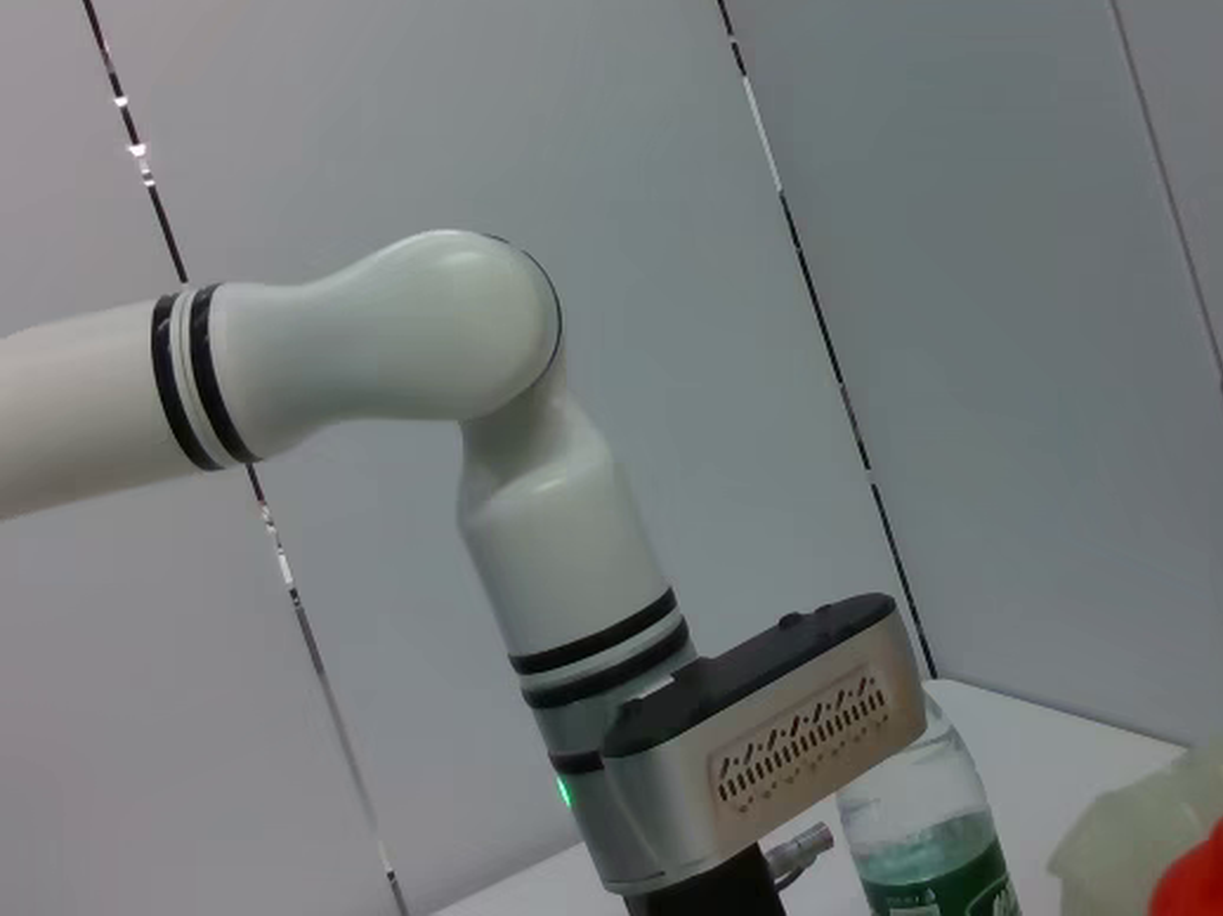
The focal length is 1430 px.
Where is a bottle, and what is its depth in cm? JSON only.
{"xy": [929, 851], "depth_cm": 57.1}
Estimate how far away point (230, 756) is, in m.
0.890
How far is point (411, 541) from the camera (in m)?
0.937
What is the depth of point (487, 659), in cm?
95.4
